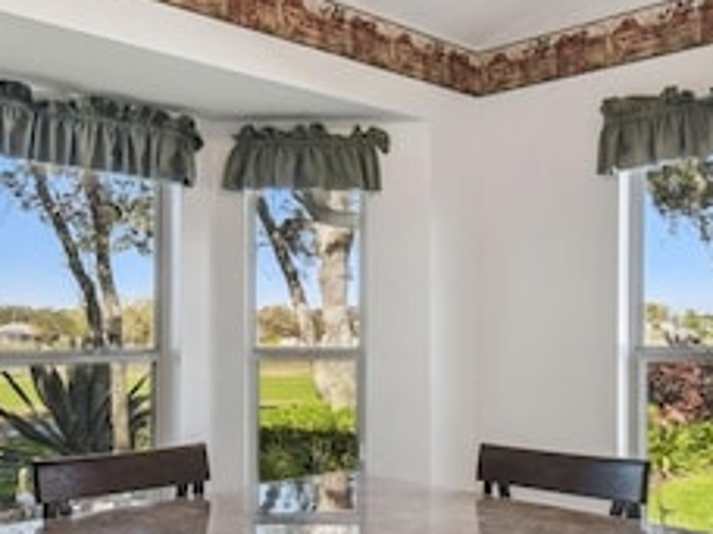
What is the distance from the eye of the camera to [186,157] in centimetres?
312

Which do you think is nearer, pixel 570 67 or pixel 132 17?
pixel 132 17

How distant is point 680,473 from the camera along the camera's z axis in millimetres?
2965

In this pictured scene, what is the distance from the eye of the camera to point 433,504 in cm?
196

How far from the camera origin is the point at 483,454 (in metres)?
2.21

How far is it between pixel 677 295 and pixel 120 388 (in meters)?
2.05

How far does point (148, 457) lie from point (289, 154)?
147 centimetres

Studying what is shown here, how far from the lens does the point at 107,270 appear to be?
310 centimetres

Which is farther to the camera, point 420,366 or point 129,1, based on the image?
point 420,366

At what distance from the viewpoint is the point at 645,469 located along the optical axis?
6.31ft

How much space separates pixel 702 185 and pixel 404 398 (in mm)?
1303

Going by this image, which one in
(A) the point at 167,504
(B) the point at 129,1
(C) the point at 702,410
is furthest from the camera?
(C) the point at 702,410

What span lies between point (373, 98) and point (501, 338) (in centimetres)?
106

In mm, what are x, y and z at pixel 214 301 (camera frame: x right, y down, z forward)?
(-559, 146, 3277)

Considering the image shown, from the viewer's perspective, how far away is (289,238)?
133 inches

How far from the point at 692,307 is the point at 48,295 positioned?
7.42 ft

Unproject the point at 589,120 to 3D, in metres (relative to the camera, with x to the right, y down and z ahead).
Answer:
(0.85, -0.52, 3.18)

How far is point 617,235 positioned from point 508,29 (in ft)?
3.09

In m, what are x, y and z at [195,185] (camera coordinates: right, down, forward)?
(-0.61, -0.30, 3.22)

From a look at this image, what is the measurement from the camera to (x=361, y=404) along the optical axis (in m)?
3.29

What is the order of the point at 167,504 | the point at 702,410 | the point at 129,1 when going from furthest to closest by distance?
the point at 702,410, the point at 129,1, the point at 167,504

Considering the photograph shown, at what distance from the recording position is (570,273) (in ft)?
10.5
